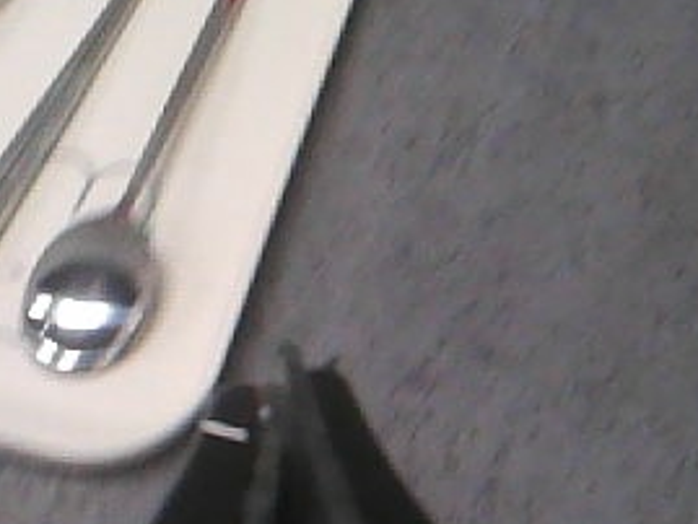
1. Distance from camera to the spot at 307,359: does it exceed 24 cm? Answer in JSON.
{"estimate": true}
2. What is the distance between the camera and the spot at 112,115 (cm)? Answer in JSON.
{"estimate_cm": 42}
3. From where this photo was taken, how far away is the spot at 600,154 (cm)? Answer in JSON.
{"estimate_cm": 43}
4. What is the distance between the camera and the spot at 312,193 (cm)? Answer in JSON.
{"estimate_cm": 41}
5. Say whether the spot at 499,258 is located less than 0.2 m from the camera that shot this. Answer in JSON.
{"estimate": false}
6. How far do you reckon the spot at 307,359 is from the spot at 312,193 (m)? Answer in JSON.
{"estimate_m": 0.06}
